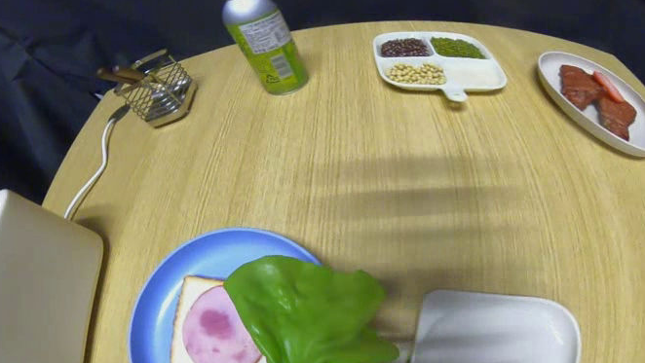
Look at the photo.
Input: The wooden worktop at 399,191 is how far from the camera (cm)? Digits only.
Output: 28.7
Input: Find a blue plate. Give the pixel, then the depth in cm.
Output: 166,297, 25.8 cm
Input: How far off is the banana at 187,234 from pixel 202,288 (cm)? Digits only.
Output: Banana not found.
